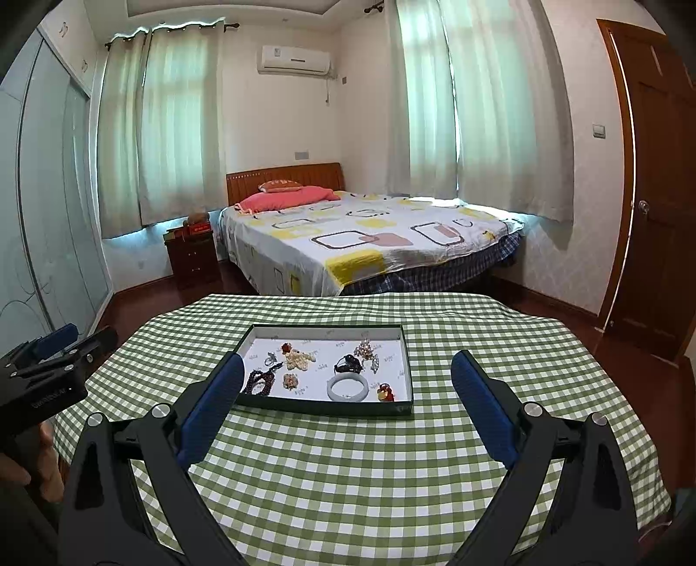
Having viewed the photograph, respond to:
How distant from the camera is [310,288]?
3.004 feet

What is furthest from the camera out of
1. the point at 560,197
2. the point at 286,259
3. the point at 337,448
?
the point at 560,197

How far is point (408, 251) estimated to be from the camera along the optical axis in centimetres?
98.1

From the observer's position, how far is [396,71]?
5.866ft

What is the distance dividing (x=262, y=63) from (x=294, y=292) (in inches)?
103.84

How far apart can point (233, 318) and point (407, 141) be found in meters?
2.017

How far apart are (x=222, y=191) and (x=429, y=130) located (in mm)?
1927

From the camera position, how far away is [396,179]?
2262 millimetres

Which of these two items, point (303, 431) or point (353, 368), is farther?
point (353, 368)

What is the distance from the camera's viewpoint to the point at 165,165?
190.8cm

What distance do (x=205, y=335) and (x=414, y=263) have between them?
767 mm

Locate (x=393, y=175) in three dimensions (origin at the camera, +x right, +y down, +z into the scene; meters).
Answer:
(0.407, -0.954, 2.272)

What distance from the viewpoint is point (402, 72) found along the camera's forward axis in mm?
1754

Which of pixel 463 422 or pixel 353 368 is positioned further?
pixel 353 368

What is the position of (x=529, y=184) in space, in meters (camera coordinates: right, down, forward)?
(1.144, -0.607, 1.333)

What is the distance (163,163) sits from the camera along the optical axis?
6.171 ft

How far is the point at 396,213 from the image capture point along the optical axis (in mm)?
1610
